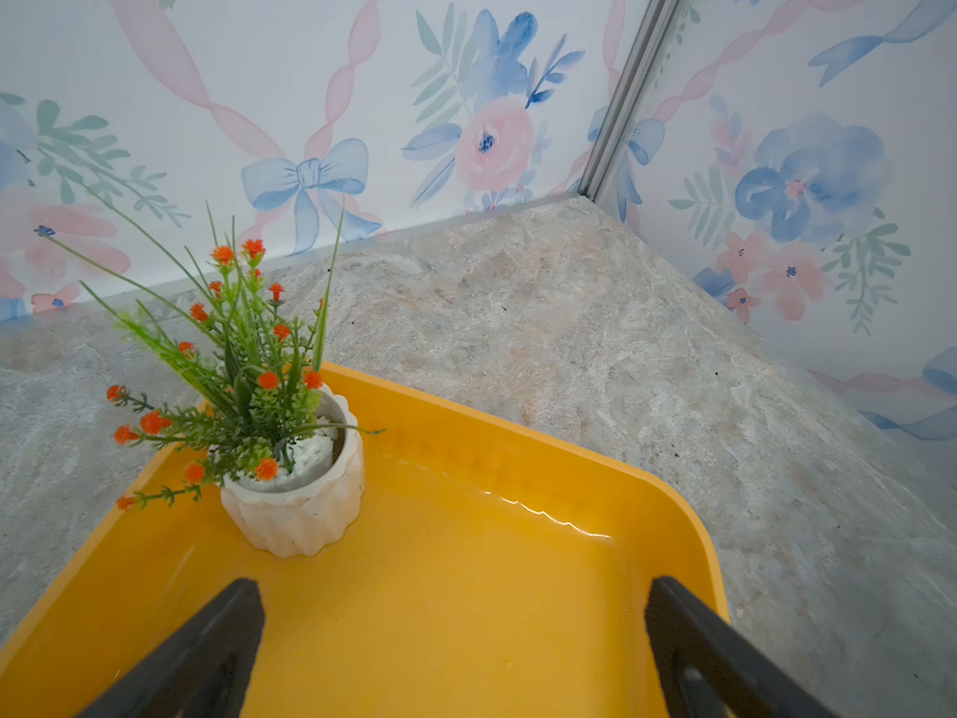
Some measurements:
is the white pot at (290, 522) on the right or left of the robot hand in this shot? -> left
How should the gripper move laterally to back off from the potted gypsophila at (274, 427): to the right or to the left? -> right
